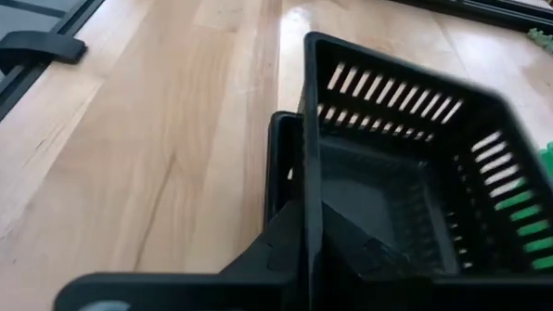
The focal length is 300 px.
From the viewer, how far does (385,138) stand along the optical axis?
18.3 centimetres

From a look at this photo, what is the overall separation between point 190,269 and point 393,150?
0.138 metres

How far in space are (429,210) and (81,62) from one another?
276 mm

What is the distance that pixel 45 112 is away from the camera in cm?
20.6

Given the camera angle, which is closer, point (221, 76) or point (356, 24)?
point (221, 76)

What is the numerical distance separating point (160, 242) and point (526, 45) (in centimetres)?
55.8

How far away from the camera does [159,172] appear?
195 millimetres

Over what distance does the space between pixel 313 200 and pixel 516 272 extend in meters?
0.116

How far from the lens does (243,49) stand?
0.975 ft

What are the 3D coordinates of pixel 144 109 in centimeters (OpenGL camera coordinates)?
(-9.9, 3.5, -22.5)

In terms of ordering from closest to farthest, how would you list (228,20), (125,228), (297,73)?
1. (125,228)
2. (297,73)
3. (228,20)

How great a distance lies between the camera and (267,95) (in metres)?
0.262

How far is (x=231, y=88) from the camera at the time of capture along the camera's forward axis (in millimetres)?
258

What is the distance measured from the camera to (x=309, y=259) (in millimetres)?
81

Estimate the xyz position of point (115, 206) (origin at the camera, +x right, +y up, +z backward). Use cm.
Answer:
(-9.4, -3.0, -17.5)

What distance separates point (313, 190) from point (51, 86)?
22.6 cm

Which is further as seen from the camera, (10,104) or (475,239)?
(10,104)

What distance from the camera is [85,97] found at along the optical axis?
22.1 centimetres

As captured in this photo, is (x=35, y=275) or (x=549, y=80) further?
(x=549, y=80)

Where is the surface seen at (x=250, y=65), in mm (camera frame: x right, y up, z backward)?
(-25, 84, -283)

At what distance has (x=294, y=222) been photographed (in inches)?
3.35

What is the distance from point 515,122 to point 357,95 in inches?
3.11

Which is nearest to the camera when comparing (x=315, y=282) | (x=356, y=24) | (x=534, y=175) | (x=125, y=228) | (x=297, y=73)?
(x=315, y=282)
